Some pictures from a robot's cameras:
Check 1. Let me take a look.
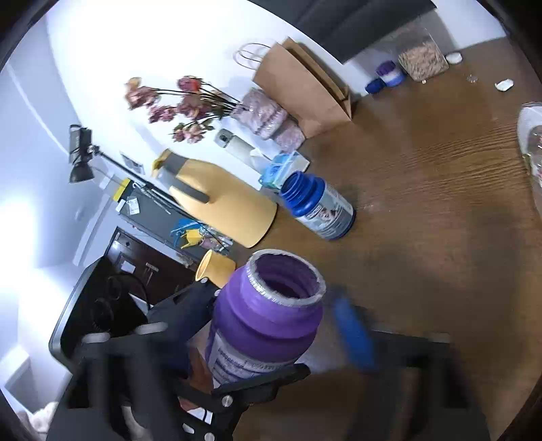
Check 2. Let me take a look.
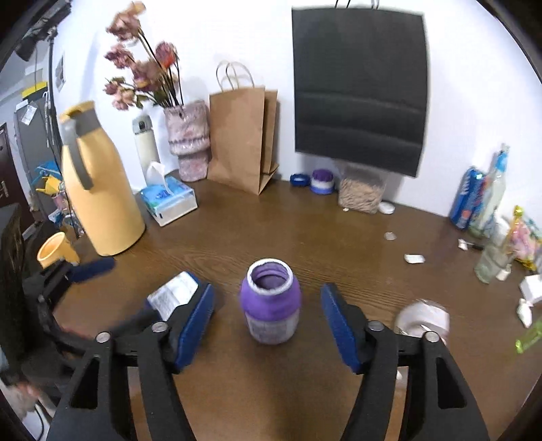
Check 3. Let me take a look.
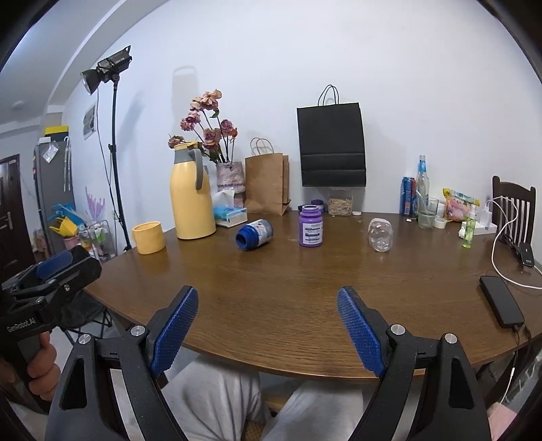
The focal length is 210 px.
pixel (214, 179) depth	0.99 m.
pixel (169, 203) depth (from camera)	1.20 m.
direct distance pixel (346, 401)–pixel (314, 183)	0.72 m.
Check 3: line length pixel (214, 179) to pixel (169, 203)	0.42 m.
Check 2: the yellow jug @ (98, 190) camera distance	0.27 m.
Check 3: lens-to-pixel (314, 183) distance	0.78 m.
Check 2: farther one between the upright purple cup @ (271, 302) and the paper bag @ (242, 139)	The paper bag.
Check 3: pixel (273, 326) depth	0.27 m.
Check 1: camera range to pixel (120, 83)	0.68 m.
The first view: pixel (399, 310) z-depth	0.15 m.
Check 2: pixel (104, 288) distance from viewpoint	0.28 m.
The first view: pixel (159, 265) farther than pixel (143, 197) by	1.27 m.
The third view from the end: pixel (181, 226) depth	2.52 m.
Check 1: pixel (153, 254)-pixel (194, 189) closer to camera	Pixel (194, 189).
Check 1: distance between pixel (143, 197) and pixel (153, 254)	1.65 m.
